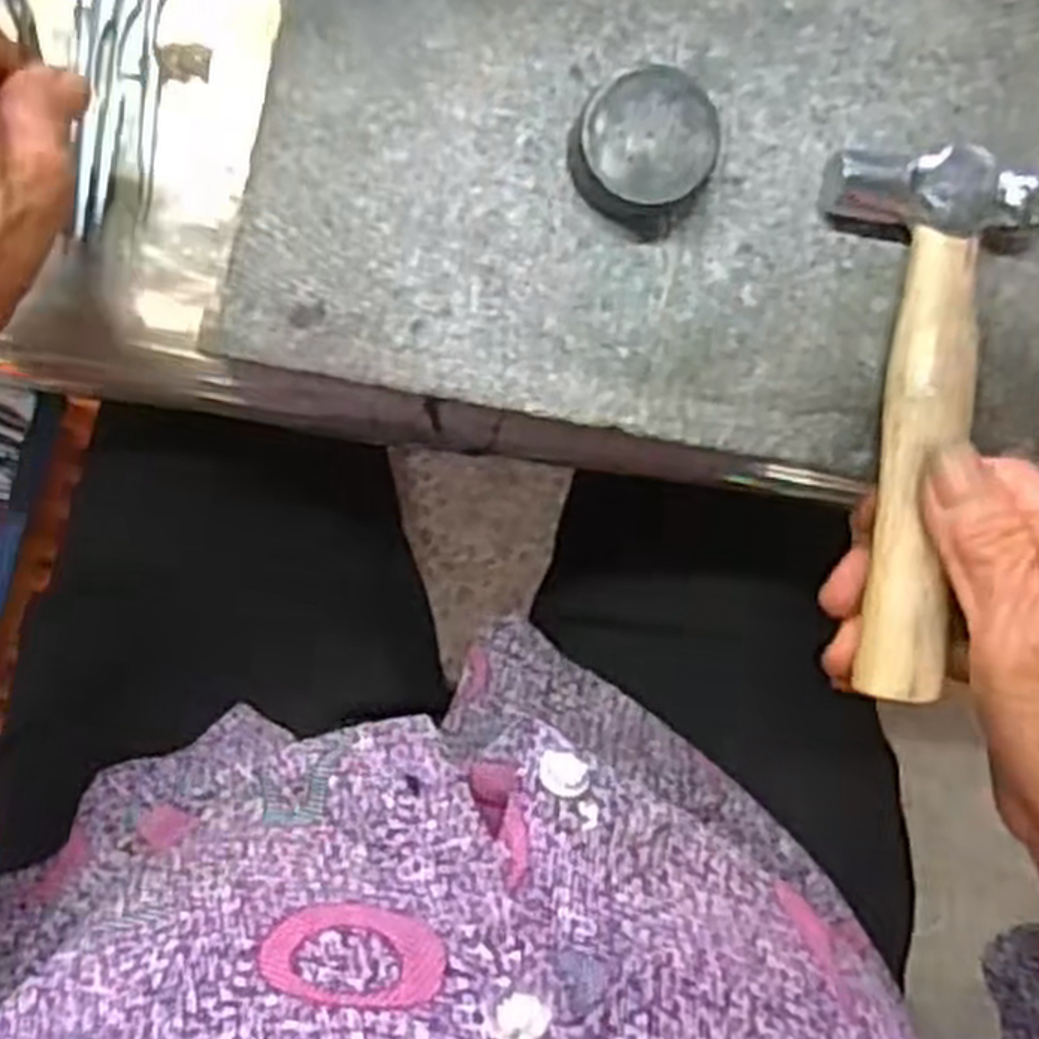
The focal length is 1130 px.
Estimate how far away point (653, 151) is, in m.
0.307
